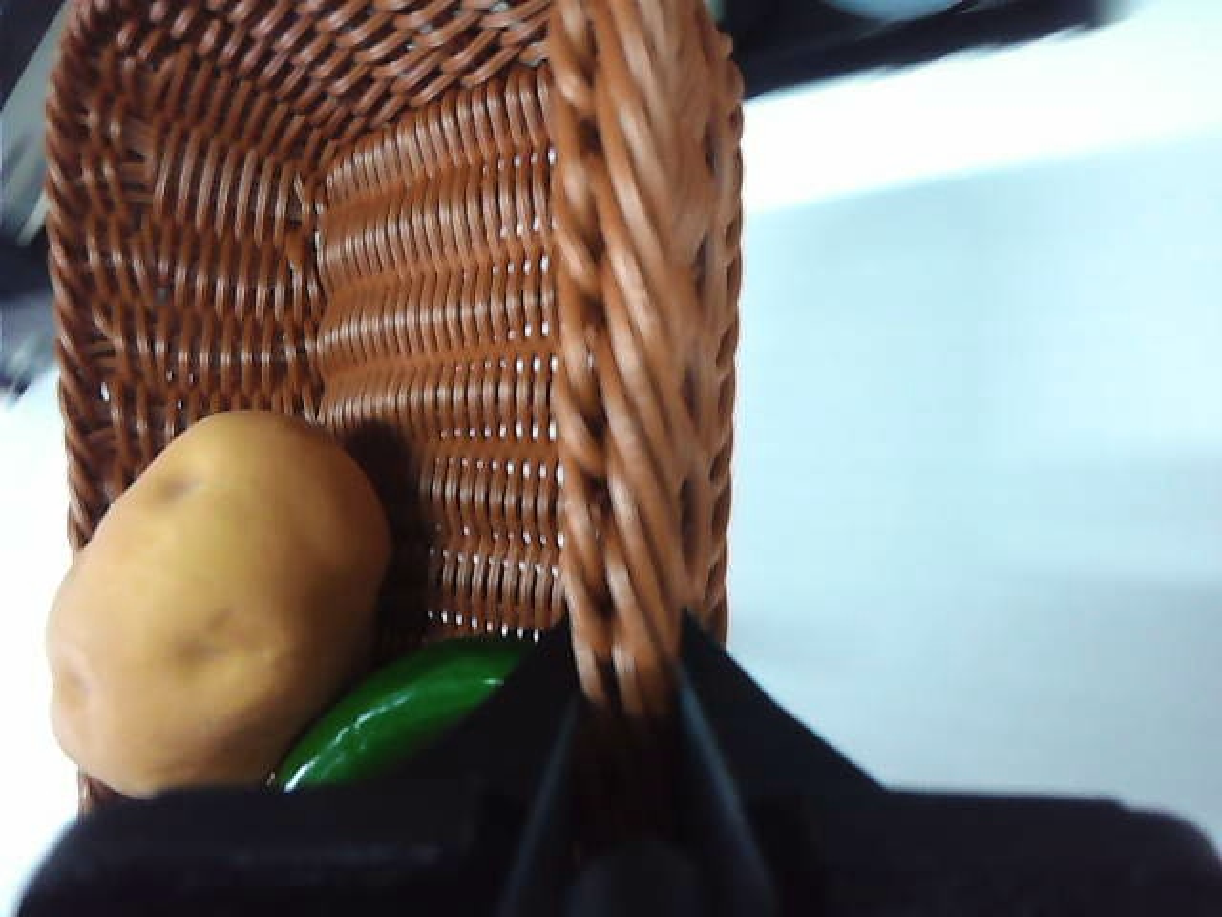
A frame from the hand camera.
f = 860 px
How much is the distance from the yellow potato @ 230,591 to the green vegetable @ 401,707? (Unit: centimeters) 4.1
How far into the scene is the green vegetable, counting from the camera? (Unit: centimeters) 16.8
